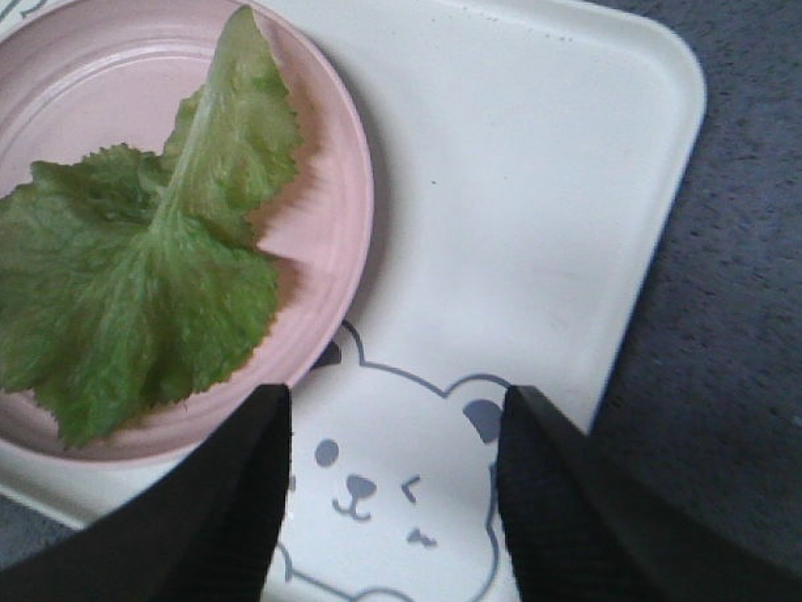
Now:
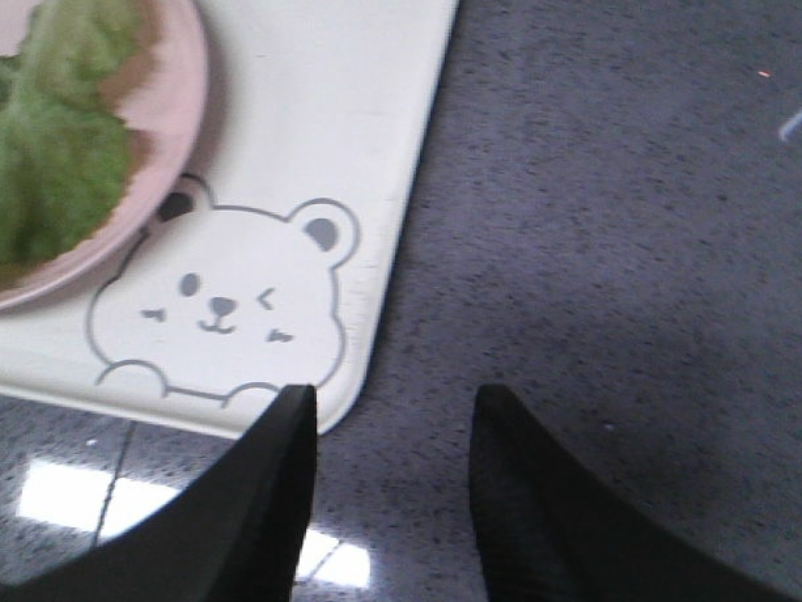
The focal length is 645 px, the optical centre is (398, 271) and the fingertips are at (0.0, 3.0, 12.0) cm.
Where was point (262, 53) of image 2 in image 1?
[436, 179]
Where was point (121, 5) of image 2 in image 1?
[278, 123]
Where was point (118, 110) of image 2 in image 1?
[266, 233]
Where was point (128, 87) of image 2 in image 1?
[281, 208]
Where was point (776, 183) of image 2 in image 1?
out of view
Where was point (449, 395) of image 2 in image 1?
out of view
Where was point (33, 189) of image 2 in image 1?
[169, 319]
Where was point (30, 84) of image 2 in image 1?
[176, 205]
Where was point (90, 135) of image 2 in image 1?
[235, 271]
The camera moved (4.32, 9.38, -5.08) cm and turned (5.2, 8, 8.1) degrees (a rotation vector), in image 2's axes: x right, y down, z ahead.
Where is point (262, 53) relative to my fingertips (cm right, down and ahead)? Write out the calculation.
Match in image 1: (436, 179)
Lens distortion: small
Corrected for the turn = (436, 179) rotated by (-5.2, -8, -8.1) degrees = (337, 240)
Disparity in y = 240 − 53 = 187 px
Pixels from centre = 240 − 271 = -31 px
Depth = (focal length × move down − pixels from centre × move ahead) / disparity = (645 × 9.38 − (-31) × (-5.08)) / 187 = (6050.1 − 157.48) / 187 = 5892.62 / 187 = 31.5 cm
Right of the camera = (x − centre x) × depth / focal length = (262 − 398) × 31.5 / 645 = -6.6 cm
Down from the camera = (y − centre y) × depth / focal length = (53 − 271) × 31.5 / 645 = -10.6 cm
Offset = (right, down, depth) − fingertips = (-6.6, -10.6, 31.5) − (0.0, 3.0, 12.0) = (-6.6, -13.6, 19.5) cm
Between the fingers? no
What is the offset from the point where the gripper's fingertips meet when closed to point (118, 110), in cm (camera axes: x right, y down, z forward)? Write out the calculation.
Match in image 1: (266, 233)
Lens distortion: small
Corrected for the turn = (266, 233) rotated by (-5.2, -8, -8.1) degrees = (169, 317)
Disparity in y = 317 − 110 = 207 px
Pixels from centre = 317 − 271 = 46 px
Depth = (focal length × move down − pixels from centre × move ahead) / disparity = (645 × 9.38 − 46 × (-5.08)) / 207 = (6050.1 − (-233.68)) / 207 = 6283.78 / 207 = 30.4 cm
Right of the camera ≈ -13.0 cm
Down from the camera ≈ -7.5 cm
Offset = (right, down, depth) − fingertips = (-13.0, -7.5, 30.4) − (0.0, 3.0, 12.0) = (-13.0, -10.5, 18.4) cm
Between the fingers? no
